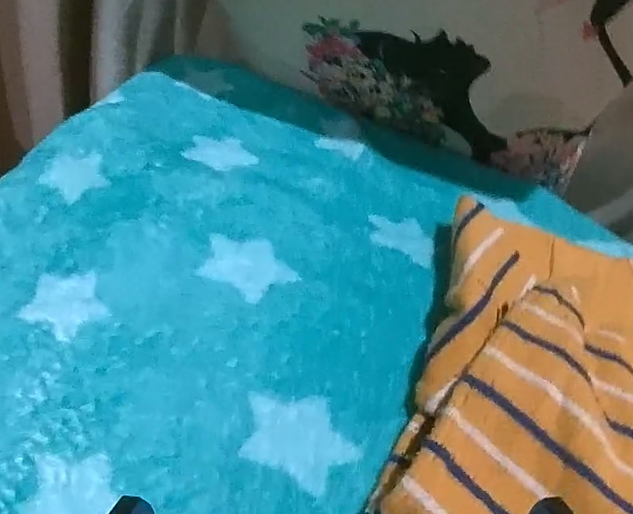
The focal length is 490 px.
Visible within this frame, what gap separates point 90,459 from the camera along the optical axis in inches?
7.90

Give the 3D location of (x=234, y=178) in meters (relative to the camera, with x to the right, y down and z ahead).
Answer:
(-0.059, -0.058, 0.349)

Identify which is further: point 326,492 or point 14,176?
point 14,176

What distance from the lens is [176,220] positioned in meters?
0.311

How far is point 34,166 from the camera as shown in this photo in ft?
1.056

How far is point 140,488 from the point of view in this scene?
19.6 centimetres

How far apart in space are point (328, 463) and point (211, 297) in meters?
0.114

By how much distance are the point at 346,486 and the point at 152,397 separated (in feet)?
0.345

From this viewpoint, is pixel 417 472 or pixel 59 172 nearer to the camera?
pixel 417 472

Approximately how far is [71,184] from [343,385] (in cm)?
23.4

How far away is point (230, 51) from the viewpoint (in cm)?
45.0

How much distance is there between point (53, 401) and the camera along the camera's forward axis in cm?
21.6

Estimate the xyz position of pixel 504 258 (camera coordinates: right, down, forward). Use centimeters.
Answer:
(11.6, -0.2, 29.1)

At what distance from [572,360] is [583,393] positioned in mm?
19

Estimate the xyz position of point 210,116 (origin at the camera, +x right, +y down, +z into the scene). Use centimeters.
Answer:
(-8.9, -12.2, 40.0)

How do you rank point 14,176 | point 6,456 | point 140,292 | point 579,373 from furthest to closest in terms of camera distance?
point 14,176
point 140,292
point 579,373
point 6,456

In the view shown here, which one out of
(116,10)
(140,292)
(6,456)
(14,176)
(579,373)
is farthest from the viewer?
(116,10)

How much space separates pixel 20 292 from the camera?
25.5 cm

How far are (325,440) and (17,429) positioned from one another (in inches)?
6.22

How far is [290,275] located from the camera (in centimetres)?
29.5

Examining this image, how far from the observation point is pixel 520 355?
0.234 metres

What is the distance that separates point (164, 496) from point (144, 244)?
156mm
